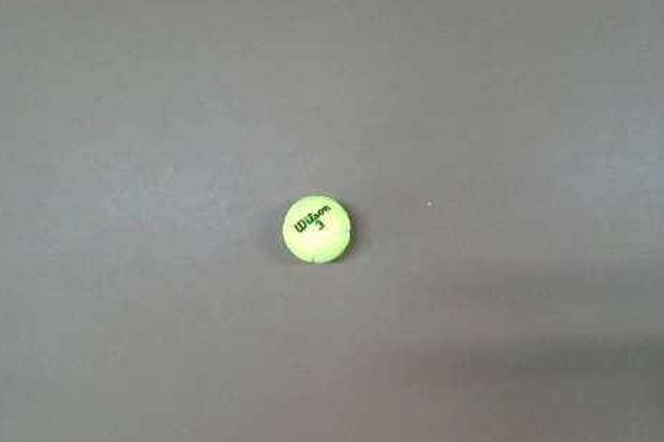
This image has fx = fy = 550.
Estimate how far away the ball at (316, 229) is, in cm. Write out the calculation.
Physical size: about 6.6 cm
Edge pixels: (283, 229), (350, 229)
Size in pixels = 350 - 283 = 67 px
Depth = focal length * physical size / size in pixels = 550 * 6.6 / 67 = 54.2 cm
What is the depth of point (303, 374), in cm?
61.2
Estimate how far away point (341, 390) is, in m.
0.613
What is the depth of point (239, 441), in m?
0.620
